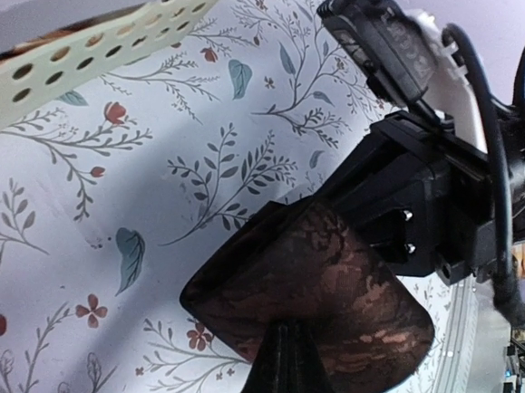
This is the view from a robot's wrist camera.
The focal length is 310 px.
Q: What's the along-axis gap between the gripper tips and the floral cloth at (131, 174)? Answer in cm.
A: 5.2 centimetres
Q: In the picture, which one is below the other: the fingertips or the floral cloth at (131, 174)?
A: the fingertips
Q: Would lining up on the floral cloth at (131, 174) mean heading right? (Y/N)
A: N
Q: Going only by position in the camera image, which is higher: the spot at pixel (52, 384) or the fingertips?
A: the fingertips
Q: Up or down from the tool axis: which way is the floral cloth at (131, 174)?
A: up
